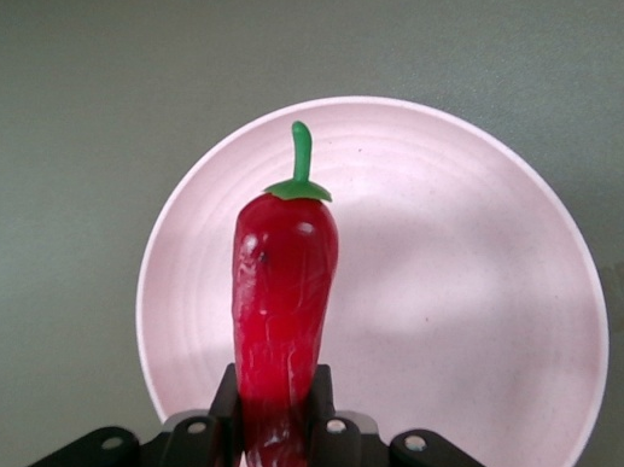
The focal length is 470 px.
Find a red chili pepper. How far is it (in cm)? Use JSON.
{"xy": [285, 270], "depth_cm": 12.1}
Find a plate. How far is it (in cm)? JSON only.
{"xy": [460, 282], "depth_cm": 20.5}
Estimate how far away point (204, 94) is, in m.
0.234
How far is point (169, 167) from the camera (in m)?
0.241
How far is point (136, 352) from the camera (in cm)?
25.2
